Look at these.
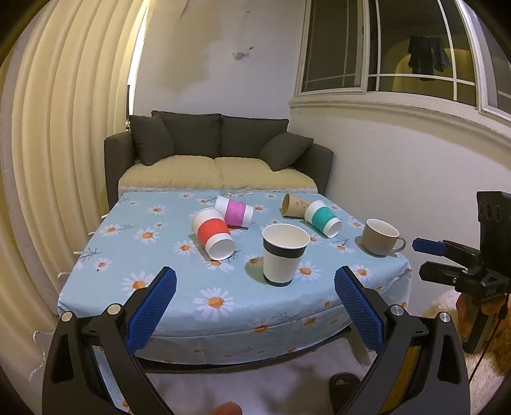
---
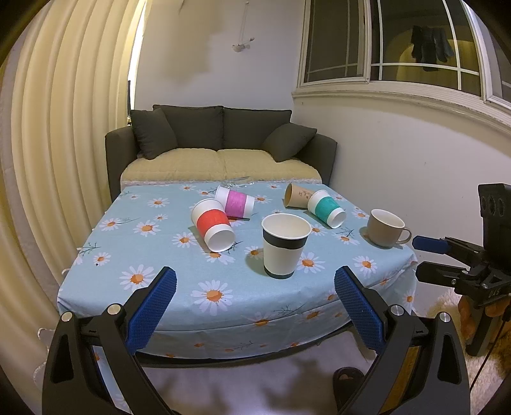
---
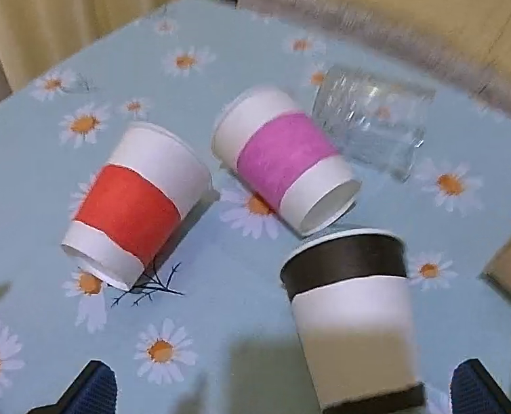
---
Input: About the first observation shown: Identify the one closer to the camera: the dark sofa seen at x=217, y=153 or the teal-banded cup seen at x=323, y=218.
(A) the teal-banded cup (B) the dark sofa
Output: (A)
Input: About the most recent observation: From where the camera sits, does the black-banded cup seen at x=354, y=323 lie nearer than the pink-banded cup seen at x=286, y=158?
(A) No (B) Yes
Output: (B)
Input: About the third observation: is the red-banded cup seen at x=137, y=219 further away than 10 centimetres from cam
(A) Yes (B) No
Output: (A)
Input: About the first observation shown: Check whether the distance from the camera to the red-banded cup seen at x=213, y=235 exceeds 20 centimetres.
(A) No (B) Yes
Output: (B)
